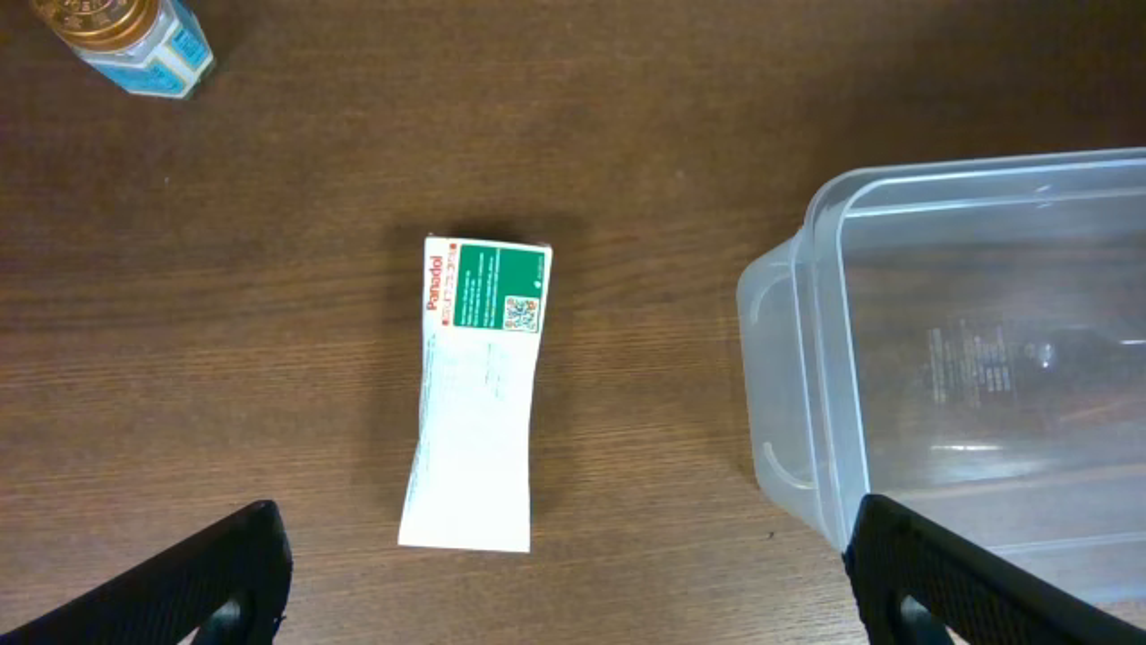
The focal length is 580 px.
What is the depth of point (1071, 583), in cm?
27.0
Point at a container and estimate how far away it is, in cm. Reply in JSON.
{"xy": [944, 305], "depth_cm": 27.5}
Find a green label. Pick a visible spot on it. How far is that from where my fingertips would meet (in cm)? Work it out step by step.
Where the fingertips would meet: pixel (570, 530), depth ≈ 9.5 cm
Green label: pixel (498, 271), depth ≈ 23.2 cm
Ahead = object depth - fingertip depth = 23.2 - 9.5 = 13.7 cm
Right of the fingertips ≈ -3.0 cm
Down from the fingertips ≈ -5.5 cm
Distance = √(ahead² + right² + down²) = √(13.7² + (-3.0)² + (-5.5)²) = 15.1 cm
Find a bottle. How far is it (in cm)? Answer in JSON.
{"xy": [136, 38], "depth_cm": 21.6}
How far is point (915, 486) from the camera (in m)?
0.27
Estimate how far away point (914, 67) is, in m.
0.29
